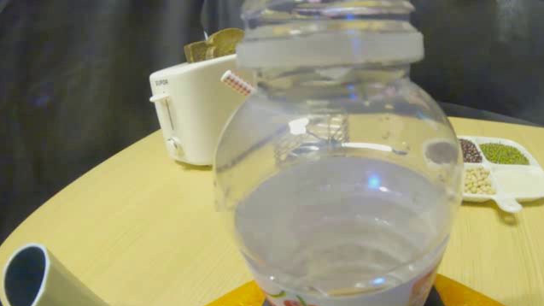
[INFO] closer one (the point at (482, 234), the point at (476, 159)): The point at (482, 234)
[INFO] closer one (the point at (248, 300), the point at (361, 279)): The point at (361, 279)
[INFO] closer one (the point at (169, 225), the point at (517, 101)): The point at (169, 225)
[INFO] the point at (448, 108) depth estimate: 57.8 cm
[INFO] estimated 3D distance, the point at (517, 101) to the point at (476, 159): 38.2 cm
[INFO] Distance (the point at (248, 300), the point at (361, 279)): 7.2 cm
